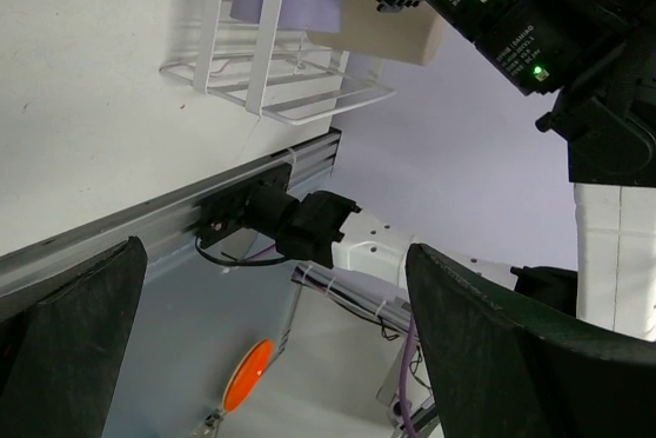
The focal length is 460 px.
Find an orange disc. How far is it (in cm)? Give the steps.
Pixel: (248, 375)
Opposite edges: (222, 411), (270, 339)
Size in the image = √((270 − 222)² + (411 − 339)²) = 87 px
True size ≈ 15.7 cm
Distance = focal length × true size / size in the image = 460 × 15.7 / 87 = 83.0 cm
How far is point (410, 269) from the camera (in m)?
0.14
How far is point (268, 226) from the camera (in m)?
0.59
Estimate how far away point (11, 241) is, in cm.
33.4
